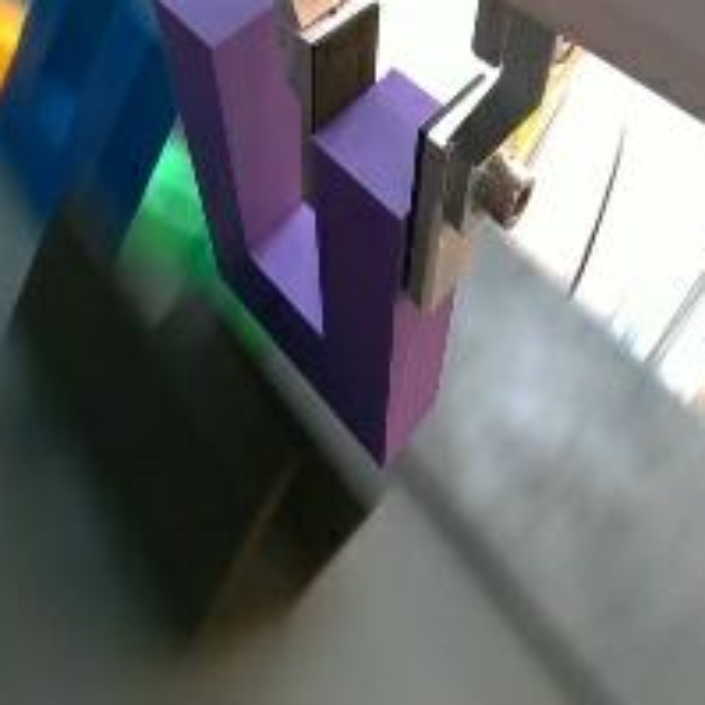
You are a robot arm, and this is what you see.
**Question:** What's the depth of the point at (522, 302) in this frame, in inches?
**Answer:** Roughly 17.6 inches from the viewpoint.

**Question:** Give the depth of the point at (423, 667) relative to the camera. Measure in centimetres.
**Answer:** Close to 22.9 centimetres.

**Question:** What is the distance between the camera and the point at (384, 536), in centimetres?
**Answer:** Roughly 29.0 centimetres.

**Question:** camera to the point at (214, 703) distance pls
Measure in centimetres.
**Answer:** The depth is 15.0 centimetres.

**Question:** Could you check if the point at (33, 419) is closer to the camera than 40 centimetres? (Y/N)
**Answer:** Y

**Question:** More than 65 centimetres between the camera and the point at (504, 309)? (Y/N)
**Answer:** N

